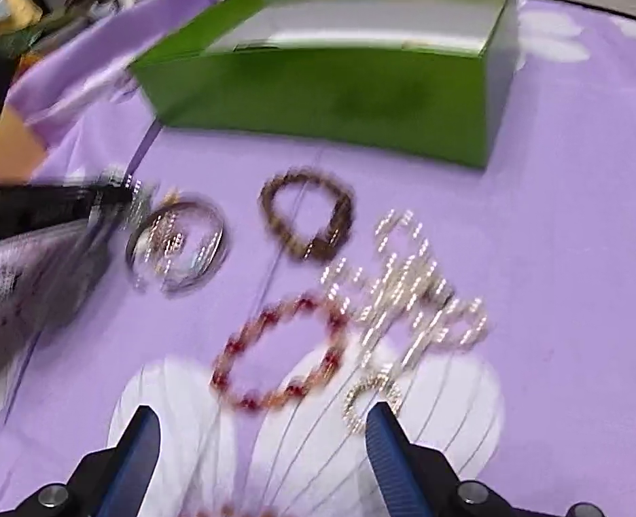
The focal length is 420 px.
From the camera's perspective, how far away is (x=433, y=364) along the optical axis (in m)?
0.163

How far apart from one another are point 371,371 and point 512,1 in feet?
0.933

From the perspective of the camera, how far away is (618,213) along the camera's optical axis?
0.620 feet

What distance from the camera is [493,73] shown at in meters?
0.197

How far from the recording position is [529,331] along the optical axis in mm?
162

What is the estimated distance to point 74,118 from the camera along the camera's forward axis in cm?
39.6

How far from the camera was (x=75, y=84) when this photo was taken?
39.8cm

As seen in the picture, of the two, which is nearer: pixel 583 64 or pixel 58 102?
pixel 583 64

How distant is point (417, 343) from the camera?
0.550 ft

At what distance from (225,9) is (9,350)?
36.7 centimetres

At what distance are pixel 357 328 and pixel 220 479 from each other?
0.285 ft

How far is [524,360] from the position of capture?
15.5 cm

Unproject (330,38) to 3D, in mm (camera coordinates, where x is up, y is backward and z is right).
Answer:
(229, -392, 19)

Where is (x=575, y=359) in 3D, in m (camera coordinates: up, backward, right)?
(-0.038, -0.149, 0.110)

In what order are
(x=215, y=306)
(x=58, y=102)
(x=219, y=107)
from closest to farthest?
(x=215, y=306)
(x=219, y=107)
(x=58, y=102)

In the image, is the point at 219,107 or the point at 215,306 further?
the point at 219,107

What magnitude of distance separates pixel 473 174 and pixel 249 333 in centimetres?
15.3
